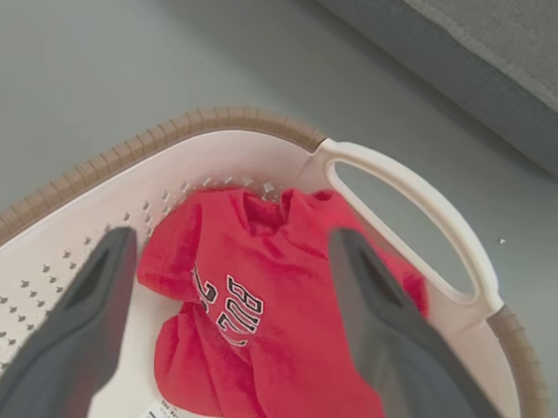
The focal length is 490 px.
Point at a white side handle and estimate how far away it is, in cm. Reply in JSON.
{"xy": [335, 153], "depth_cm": 23.7}
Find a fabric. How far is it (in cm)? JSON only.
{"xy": [255, 368], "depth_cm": 28.0}
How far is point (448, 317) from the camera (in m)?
0.226
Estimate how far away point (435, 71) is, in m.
0.391
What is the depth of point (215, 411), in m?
0.304
